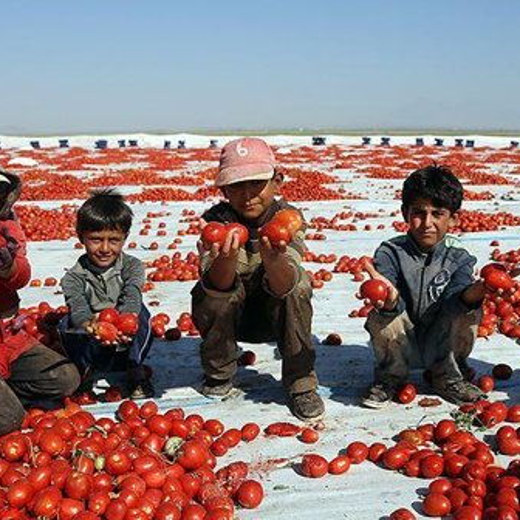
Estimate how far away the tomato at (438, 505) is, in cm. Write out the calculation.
Endpoints: (421, 505), (451, 506)
Real size ≈ 11.9 cm
Apparent size = √((451 - 421)² + (506 - 505)²) = 30 px
Focal length ≈ 680 px
Distance = focal length · real size / apparent size = 680 · 11.9 / 30 = 269.7 cm
